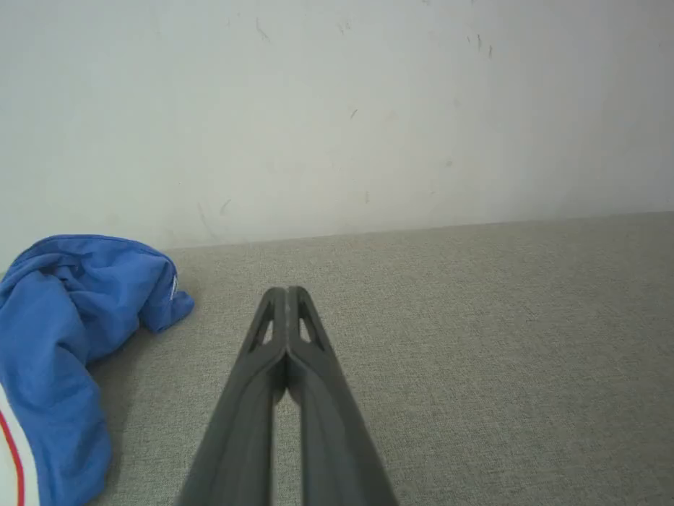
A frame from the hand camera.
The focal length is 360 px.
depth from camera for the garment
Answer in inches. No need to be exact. Depth: 8 inches.
